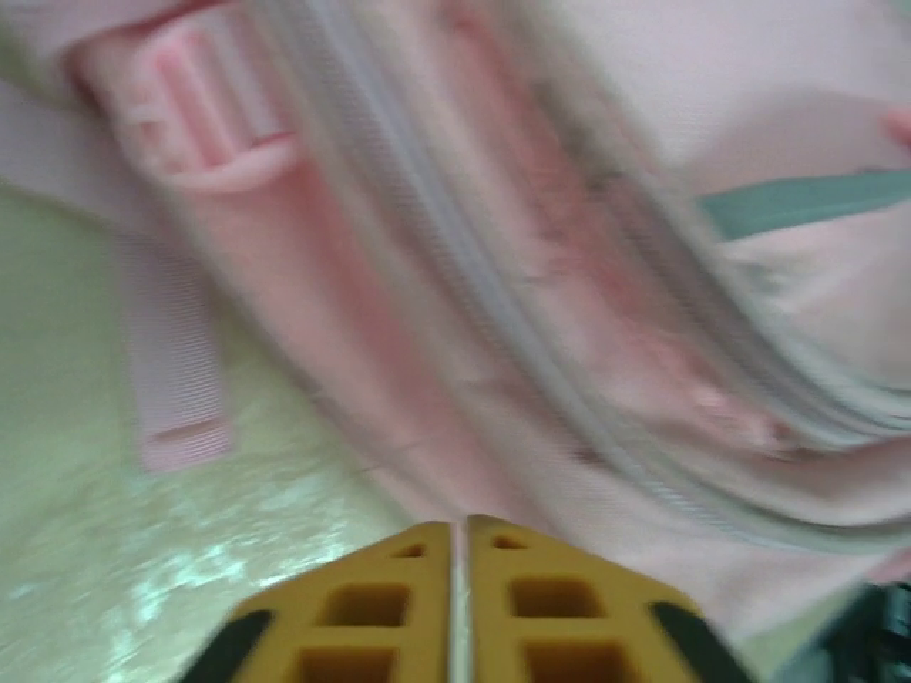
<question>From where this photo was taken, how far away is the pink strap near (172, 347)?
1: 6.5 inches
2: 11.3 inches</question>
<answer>1</answer>
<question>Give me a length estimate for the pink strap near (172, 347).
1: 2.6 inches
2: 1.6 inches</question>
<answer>1</answer>
